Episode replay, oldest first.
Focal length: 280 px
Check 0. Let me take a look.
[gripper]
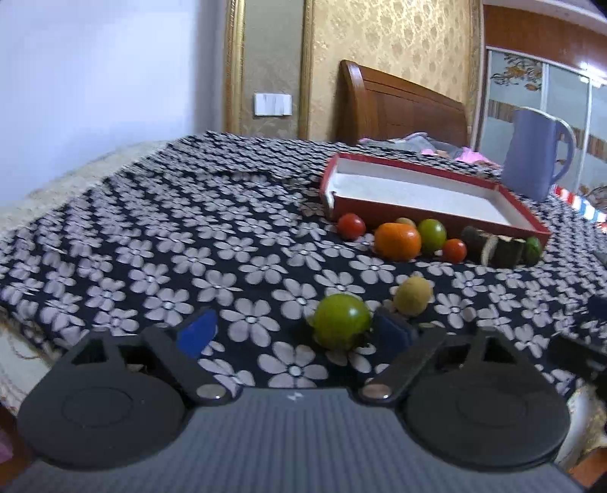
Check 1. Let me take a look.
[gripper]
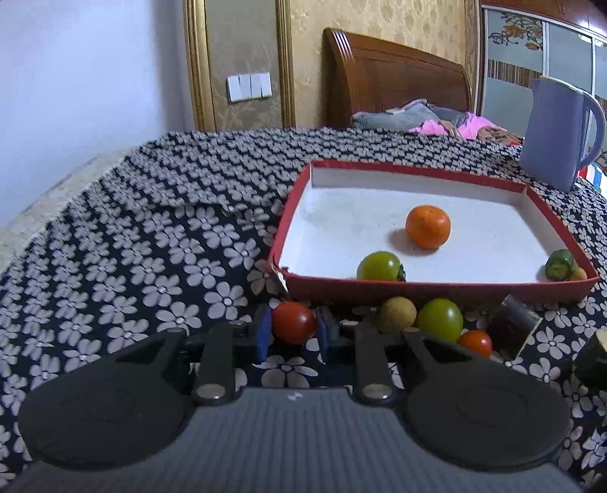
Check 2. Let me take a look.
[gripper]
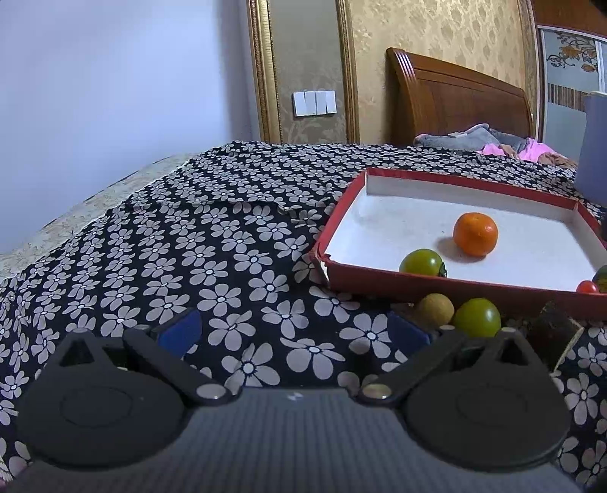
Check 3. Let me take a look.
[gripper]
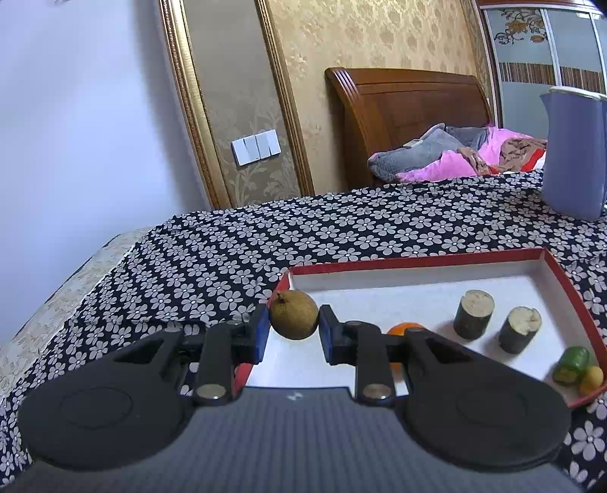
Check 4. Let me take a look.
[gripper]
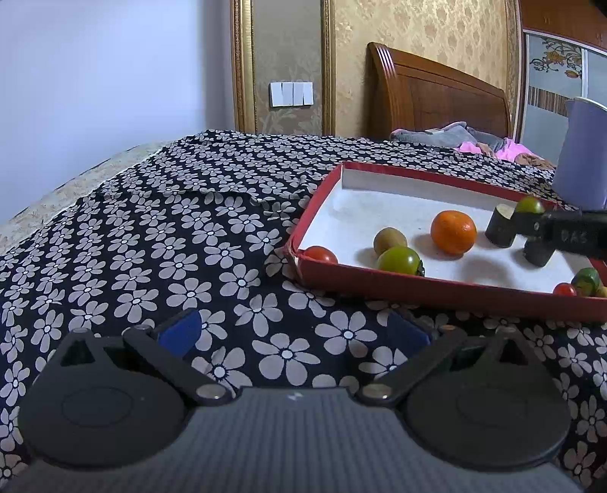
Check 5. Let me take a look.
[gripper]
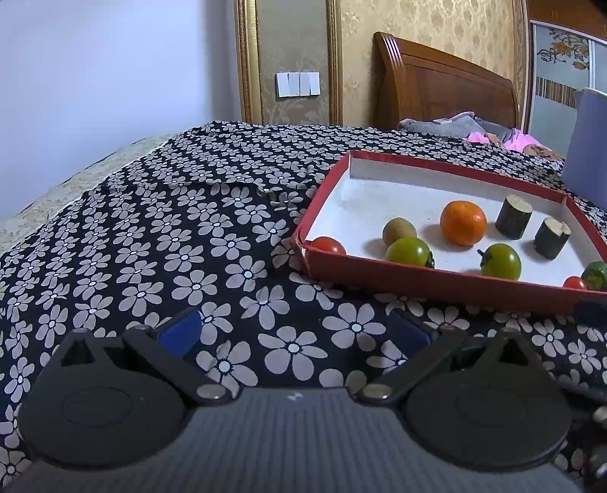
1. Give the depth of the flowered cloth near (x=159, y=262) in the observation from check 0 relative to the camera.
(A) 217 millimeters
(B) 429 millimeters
A
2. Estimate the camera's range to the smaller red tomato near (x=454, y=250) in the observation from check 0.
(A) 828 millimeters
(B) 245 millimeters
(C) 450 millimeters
B
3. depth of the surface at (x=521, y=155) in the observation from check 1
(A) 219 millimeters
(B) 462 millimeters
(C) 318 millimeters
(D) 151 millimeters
B
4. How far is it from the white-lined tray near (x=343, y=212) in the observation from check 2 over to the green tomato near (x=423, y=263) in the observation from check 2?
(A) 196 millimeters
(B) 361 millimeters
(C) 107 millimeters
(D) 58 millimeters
C
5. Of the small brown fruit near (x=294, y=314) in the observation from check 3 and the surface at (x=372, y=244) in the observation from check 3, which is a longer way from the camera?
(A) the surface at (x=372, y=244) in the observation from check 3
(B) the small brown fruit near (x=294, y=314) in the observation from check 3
A
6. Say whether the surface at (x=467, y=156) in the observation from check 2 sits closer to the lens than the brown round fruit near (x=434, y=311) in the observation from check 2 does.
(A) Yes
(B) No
B
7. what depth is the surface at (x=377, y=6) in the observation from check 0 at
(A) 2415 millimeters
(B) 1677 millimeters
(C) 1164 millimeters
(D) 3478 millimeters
C
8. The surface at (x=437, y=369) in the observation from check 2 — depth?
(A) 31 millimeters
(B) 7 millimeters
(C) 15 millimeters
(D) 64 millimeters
D
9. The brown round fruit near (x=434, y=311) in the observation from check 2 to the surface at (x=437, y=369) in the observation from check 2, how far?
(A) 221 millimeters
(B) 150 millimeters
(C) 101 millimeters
C
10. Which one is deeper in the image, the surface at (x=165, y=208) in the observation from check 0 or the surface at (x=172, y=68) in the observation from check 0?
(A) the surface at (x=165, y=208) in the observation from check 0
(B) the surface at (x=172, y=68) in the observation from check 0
B
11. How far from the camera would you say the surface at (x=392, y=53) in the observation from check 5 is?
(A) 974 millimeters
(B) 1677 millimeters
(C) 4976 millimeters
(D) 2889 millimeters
A
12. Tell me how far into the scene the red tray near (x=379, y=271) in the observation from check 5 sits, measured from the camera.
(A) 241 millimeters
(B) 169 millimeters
B
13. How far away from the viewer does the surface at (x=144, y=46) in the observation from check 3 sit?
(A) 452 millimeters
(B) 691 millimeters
B
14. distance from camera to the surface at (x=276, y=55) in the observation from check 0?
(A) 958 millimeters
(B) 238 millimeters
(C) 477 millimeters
A
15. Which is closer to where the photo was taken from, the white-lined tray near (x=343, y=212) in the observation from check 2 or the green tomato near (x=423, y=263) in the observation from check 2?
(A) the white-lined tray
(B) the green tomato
B
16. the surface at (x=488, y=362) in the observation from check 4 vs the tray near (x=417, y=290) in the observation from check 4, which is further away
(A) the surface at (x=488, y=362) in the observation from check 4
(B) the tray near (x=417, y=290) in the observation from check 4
B
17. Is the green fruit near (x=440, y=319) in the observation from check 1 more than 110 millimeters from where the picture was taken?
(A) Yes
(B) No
A
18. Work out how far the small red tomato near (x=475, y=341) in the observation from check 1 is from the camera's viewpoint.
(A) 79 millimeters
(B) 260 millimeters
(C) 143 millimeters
C
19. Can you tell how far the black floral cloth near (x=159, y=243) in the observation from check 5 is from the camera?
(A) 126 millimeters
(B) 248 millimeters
B
